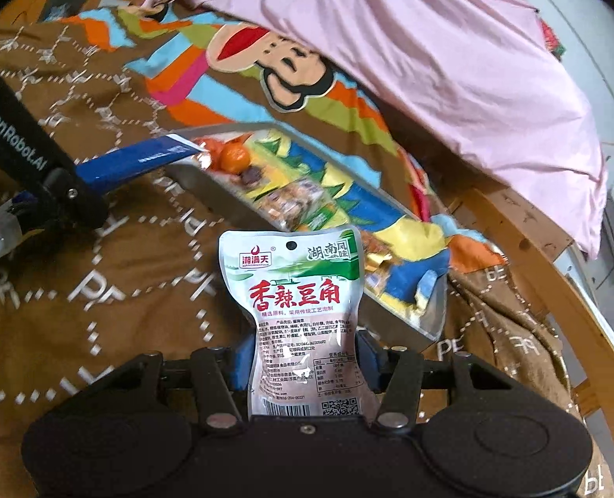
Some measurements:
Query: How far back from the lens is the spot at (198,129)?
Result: 332 mm
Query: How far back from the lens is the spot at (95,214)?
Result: 125 mm
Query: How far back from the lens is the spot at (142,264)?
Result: 178 mm
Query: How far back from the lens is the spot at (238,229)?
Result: 267 mm
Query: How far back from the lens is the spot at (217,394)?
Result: 63 mm
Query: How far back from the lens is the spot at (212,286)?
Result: 202 mm
